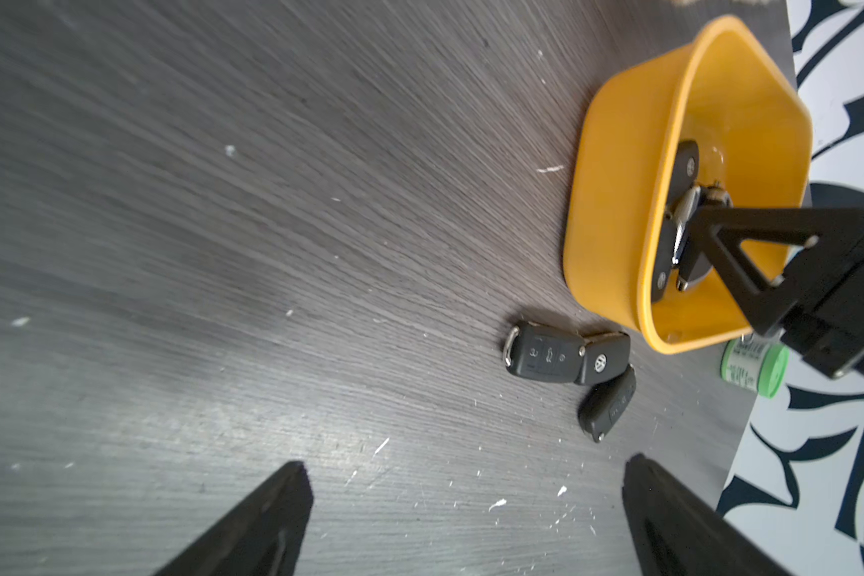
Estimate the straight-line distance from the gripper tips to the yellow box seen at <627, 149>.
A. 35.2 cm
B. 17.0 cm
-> B
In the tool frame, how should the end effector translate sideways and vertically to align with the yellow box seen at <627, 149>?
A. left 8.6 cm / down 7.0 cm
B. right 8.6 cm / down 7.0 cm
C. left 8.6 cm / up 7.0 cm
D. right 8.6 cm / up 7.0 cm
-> D
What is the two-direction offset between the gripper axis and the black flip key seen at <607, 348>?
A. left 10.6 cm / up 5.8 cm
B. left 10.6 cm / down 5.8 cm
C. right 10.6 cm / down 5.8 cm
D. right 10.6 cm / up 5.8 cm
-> C
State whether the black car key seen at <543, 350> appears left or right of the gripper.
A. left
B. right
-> B
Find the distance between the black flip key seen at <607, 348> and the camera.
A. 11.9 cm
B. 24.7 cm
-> B
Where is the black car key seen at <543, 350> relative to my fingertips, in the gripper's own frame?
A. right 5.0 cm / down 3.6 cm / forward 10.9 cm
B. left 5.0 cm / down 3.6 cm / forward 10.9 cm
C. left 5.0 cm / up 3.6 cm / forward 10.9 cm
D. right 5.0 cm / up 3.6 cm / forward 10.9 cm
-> A
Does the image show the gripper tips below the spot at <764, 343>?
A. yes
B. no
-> A
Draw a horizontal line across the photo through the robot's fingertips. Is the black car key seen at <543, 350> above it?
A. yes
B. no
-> A
